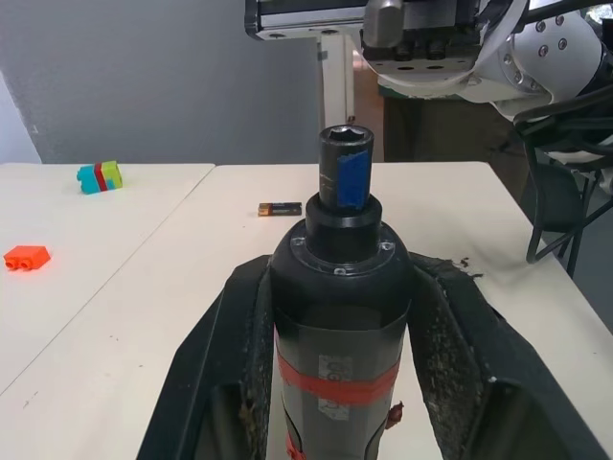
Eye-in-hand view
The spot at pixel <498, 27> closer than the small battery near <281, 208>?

Yes.

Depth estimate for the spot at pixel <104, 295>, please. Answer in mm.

321

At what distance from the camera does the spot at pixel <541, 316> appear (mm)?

270

